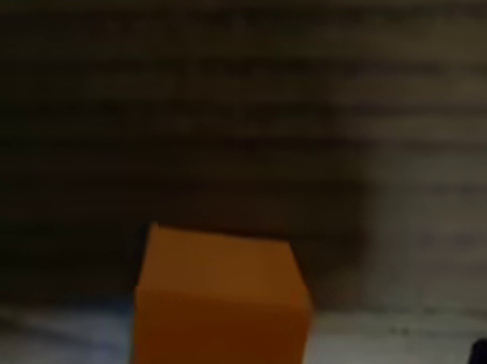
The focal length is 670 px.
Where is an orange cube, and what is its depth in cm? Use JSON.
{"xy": [214, 342], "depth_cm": 10.0}
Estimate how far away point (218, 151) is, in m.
0.121
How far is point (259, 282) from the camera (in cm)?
10.6
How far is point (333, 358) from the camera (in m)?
0.132
